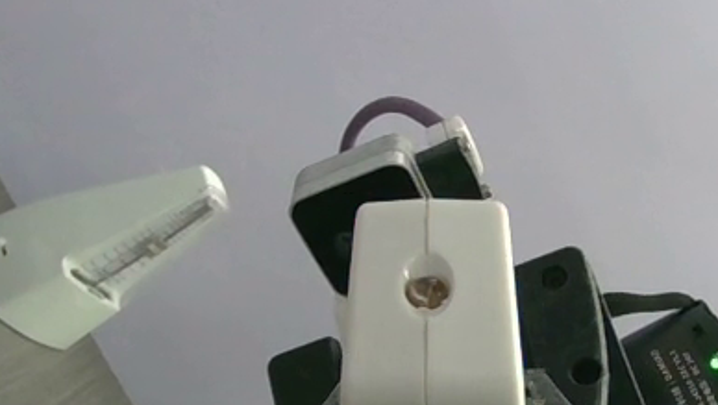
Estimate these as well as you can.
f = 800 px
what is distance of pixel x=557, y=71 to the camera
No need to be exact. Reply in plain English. Pixel x=557, y=71 sits 82 centimeters from the camera.
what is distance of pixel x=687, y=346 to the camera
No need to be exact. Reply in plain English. Pixel x=687, y=346 sits 28 centimeters from the camera.
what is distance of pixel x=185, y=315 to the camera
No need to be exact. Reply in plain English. Pixel x=185, y=315 sits 85 centimeters from the camera.
